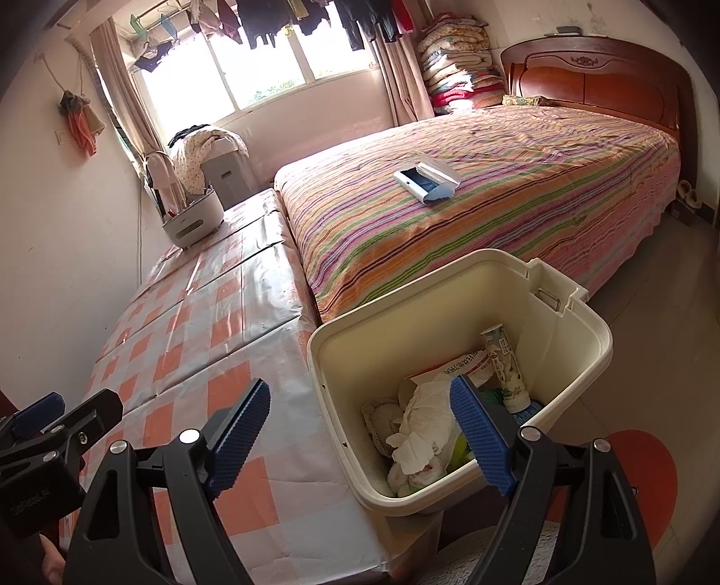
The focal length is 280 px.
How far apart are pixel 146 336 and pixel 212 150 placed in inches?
74.81

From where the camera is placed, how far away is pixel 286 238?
52.1cm

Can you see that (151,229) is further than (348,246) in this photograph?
Yes

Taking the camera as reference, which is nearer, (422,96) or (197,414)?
(197,414)

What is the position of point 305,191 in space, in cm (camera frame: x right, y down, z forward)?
(-15.4, -32.3, 72.2)

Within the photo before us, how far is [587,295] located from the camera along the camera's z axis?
0.177 meters

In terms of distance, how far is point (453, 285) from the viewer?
0.263 m

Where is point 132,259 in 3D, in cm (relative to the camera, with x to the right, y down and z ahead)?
(-107.3, -21.8, 96.2)

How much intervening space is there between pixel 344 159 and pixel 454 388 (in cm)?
96.5

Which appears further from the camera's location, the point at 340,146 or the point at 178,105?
the point at 178,105

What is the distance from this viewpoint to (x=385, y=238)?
352 millimetres

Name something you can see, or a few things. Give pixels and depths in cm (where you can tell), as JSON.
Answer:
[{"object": "tube", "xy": [506, 369], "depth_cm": 27.2}, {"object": "cream plastic bin", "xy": [580, 309], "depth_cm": 17.2}, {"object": "printed paper packet", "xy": [463, 367], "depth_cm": 31.1}, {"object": "orange mat", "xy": [648, 458]}]

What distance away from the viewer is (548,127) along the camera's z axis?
0.691 meters

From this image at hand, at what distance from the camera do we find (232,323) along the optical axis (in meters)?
0.328

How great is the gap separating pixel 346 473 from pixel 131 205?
5.447 ft

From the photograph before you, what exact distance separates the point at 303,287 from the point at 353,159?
68.7 cm

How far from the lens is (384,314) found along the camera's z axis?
10.04 inches

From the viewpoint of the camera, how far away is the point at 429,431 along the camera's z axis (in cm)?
20.7
